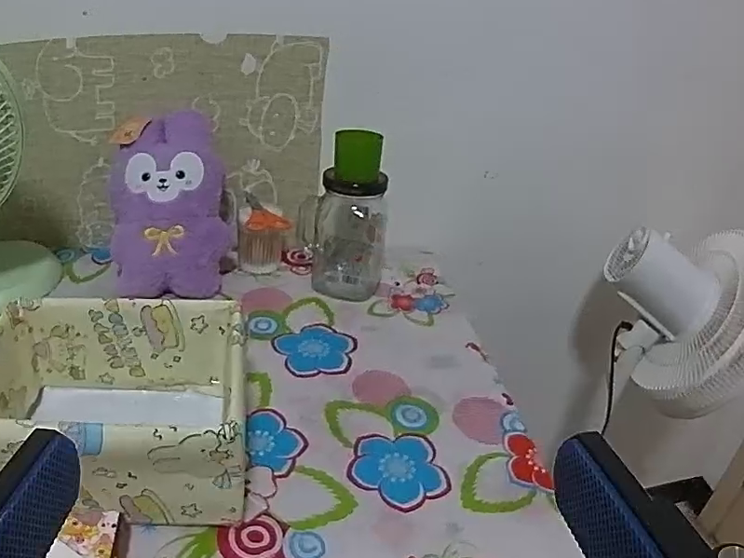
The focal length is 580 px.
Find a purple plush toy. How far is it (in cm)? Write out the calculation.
Pixel: (166, 207)
Opposite edges: (112, 207), (220, 203)
Span in the image = sqrt((220 - 112)^2 + (207 - 203)^2) = 108 px
Real span ≈ 12.8 cm
Distance = focal length * real span / span in the image = 580 * 12.8 / 108 = 68.7 cm
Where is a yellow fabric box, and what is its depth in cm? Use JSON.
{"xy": [111, 389], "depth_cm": 47.5}
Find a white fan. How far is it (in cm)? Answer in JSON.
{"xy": [705, 319], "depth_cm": 65.0}
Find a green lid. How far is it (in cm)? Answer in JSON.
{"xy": [358, 156], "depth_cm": 60.3}
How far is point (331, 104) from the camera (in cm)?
70.5
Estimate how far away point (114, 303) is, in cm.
44.8
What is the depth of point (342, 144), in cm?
60.9
